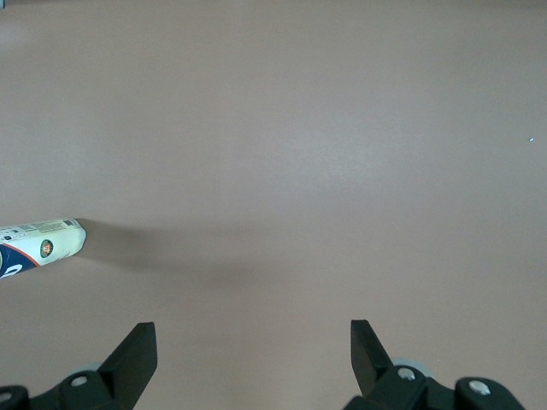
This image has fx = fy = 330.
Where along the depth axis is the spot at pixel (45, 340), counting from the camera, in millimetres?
644 mm.
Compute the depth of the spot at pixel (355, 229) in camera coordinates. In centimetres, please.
62.4 cm.
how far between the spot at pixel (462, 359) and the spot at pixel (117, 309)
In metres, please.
0.680 m.
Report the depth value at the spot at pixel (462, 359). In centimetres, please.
63.9 cm.
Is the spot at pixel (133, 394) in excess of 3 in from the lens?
Yes.
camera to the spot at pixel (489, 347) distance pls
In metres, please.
0.637 m.
